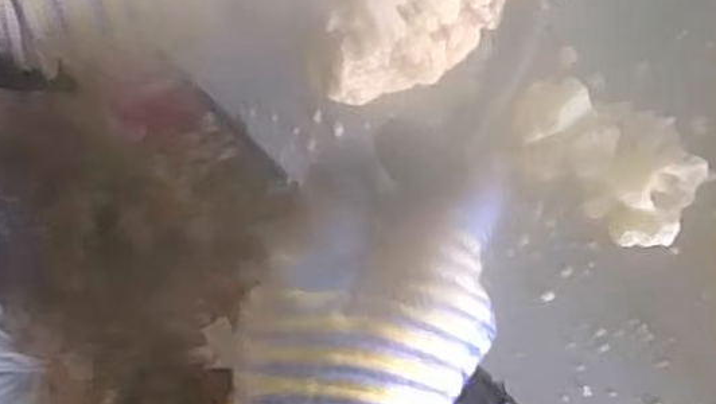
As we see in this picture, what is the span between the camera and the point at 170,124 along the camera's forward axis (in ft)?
2.081

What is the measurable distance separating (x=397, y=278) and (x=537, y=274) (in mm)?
127

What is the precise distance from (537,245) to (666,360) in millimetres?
65

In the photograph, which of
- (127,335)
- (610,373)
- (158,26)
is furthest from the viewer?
(127,335)

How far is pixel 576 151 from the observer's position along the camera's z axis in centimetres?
33.2

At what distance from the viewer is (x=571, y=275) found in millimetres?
340

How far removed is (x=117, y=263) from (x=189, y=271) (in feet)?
0.167

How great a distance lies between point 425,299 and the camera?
0.225m

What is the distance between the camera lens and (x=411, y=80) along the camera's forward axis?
31.8 cm

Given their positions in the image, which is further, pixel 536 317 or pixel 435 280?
pixel 536 317

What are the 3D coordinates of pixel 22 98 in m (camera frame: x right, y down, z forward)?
(-0.219, -0.067, 0.556)

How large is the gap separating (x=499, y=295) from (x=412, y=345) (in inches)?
4.78

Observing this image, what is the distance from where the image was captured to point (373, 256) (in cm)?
23.4

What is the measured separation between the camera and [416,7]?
298 mm

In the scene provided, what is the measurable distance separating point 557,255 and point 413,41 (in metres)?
0.103

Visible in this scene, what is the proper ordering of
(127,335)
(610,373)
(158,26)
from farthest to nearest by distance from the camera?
1. (127,335)
2. (610,373)
3. (158,26)

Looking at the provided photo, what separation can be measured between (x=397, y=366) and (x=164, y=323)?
38.4 cm

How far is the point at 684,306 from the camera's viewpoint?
1.117ft

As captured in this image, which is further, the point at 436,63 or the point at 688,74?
the point at 688,74

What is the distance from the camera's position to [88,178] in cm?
61.1

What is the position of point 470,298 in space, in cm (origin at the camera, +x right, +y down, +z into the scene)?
(3.0, 2.6, 23.4)

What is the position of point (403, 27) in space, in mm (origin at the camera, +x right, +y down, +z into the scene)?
(16, -61, 303)

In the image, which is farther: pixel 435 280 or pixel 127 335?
pixel 127 335
